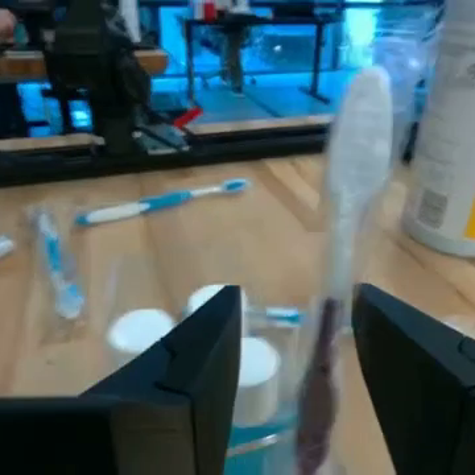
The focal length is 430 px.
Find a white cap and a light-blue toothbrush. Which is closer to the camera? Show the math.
White cap: pixel (141, 327), depth ≈ 15.4 cm
Light-blue toothbrush: pixel (57, 259), depth ≈ 35.5 cm
Compare the depths: 15.4 < 35.5
Closer: white cap
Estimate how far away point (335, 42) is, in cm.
455.8
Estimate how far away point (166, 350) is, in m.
0.07
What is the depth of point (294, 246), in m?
0.39
